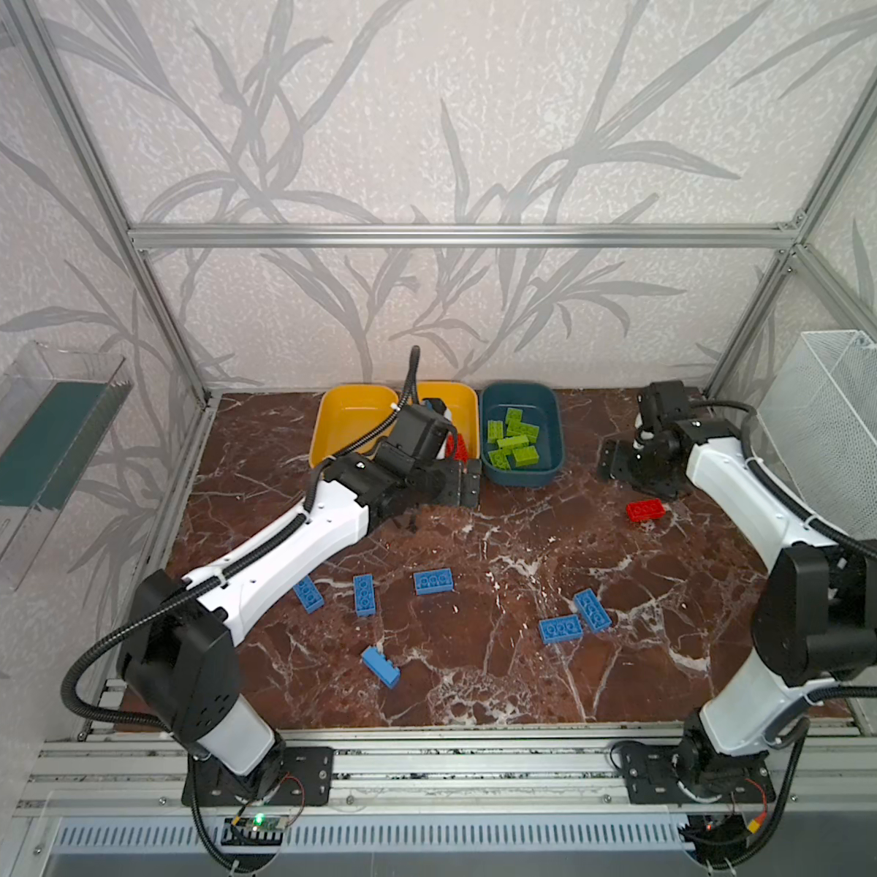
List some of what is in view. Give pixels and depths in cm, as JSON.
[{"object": "teal bin", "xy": [537, 476], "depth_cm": 107.7}]
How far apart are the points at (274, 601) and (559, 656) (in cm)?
53.4
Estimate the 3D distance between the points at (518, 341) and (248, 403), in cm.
62.1
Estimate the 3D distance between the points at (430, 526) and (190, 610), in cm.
58.6
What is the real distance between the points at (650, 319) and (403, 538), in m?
0.689
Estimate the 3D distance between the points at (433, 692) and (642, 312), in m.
0.838
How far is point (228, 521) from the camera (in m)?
1.020
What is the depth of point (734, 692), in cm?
60.8
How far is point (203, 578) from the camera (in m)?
0.463
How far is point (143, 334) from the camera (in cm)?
105.5
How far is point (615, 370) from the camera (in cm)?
124.1
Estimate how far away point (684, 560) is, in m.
0.968
